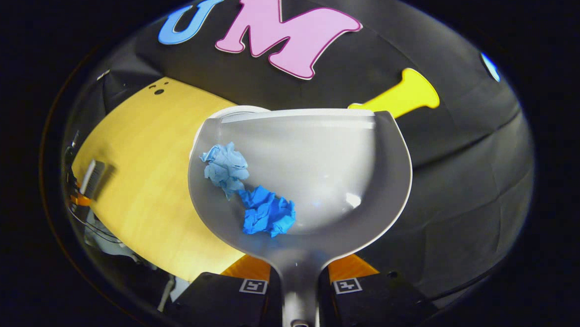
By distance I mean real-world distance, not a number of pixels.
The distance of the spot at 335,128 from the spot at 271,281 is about 15.9 centimeters.
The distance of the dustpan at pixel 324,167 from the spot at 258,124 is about 8.7 centimeters.
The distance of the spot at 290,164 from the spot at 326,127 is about 5.7 centimeters.
